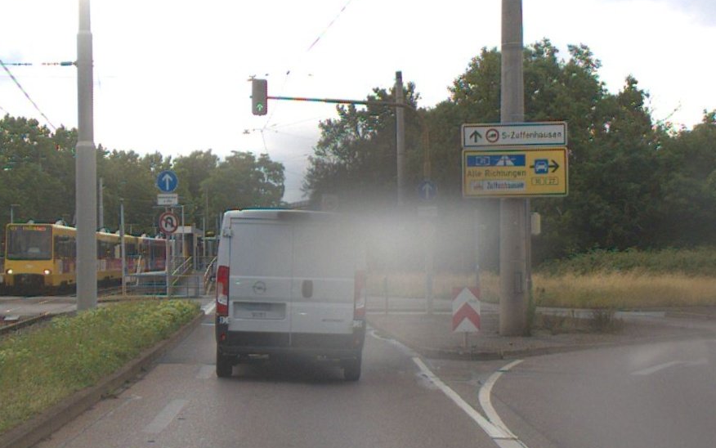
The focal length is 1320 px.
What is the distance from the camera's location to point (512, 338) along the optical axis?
84.9 feet

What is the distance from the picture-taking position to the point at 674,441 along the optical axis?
12.0 metres

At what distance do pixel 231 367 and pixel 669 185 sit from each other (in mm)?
55354

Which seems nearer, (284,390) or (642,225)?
(284,390)

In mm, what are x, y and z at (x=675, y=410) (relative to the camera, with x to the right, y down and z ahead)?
(3482, 1959, 14609)

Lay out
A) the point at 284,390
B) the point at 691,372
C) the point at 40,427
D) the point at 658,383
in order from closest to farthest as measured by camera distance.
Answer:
the point at 40,427 < the point at 284,390 < the point at 658,383 < the point at 691,372

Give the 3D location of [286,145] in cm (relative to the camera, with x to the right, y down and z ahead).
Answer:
(-339, -350, 6240)

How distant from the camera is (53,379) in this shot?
14032 millimetres

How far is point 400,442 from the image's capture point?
11197mm

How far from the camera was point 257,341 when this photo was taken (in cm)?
1683

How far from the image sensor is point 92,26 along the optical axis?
2999 cm

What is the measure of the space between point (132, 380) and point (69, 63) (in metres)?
15.0

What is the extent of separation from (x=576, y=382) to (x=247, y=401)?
18.2 feet

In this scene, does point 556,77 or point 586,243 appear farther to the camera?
point 556,77

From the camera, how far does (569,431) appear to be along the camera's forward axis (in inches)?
488

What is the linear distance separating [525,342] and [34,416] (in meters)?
14.1

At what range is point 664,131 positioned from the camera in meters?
72.0

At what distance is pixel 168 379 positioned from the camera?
16.9 m

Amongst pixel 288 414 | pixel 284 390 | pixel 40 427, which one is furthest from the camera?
pixel 284 390

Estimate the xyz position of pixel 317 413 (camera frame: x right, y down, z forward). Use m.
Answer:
(-0.42, 1.85, 13.46)

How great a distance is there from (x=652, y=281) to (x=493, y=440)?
3896cm

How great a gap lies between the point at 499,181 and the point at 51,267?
41800 millimetres
